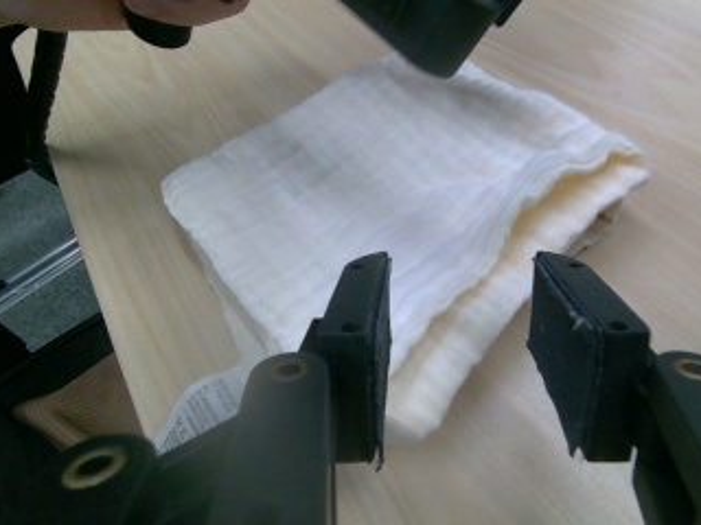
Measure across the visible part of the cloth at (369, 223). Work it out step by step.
Actual span ≈ 14.7 cm
Edge pixels: (244, 368), (495, 79)
Span in the image = √((495 − 244)² + (368 − 79)²) = 383 px
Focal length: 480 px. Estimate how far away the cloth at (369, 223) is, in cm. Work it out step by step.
Depth = focal length × actual span / span in the image = 480 × 14.7 / 383 = 18.4 cm
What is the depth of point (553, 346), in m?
0.086
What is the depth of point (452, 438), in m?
0.145
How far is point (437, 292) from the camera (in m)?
0.147
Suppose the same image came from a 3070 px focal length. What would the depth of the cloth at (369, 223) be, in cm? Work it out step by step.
Depth = focal length × actual span / span in the image = 3070 × 14.7 / 383 = 117.8 cm
